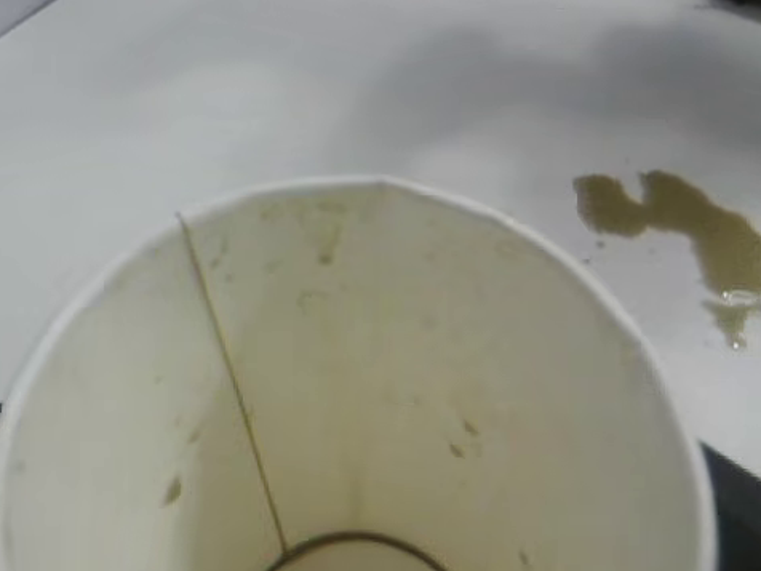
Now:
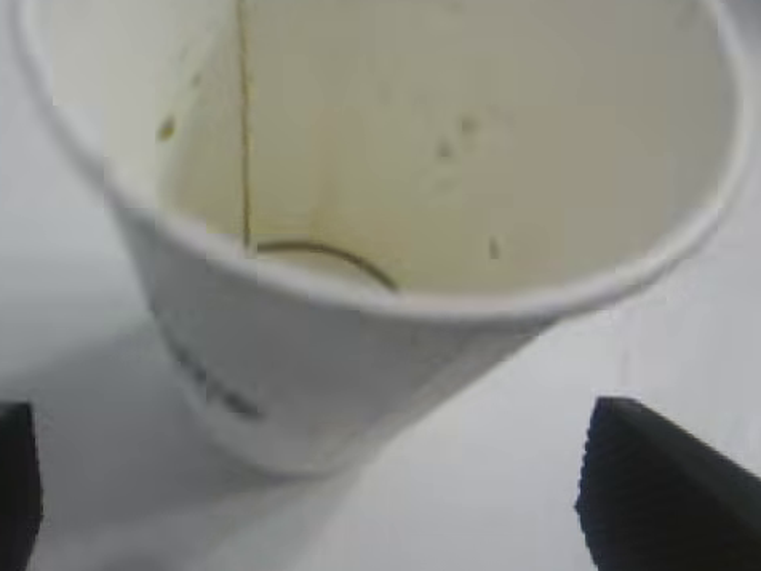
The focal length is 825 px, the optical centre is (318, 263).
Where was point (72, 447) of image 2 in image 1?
out of view
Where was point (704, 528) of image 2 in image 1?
on the gripper
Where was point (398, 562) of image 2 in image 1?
out of view
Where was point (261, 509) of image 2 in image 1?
out of view
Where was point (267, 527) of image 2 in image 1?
out of view
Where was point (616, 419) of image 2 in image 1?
on the gripper
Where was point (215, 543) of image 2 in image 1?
out of view
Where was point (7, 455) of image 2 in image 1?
on the gripper
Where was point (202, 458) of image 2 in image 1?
out of view
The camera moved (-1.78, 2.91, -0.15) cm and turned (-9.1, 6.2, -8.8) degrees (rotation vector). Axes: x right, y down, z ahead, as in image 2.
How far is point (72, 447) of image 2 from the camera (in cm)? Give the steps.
Same point in image 1: out of view, so can't triangulate
Depth by eye ≈ 22.3 cm
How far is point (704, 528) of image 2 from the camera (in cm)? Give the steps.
Same point in image 1: it moves with the camera, so can't triangulate
Depth by eye ≈ 9.2 cm
